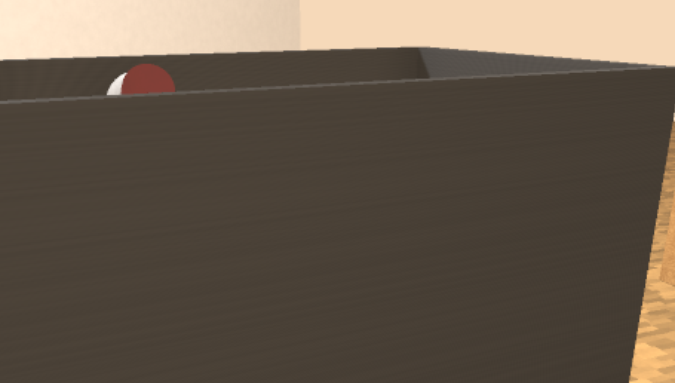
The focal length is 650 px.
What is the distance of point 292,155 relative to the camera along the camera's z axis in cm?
27.9

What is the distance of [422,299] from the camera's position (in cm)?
33.0

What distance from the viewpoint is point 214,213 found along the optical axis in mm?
270

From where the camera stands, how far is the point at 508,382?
0.372 metres

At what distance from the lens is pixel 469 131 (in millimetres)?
317

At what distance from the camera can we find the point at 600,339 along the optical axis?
396mm
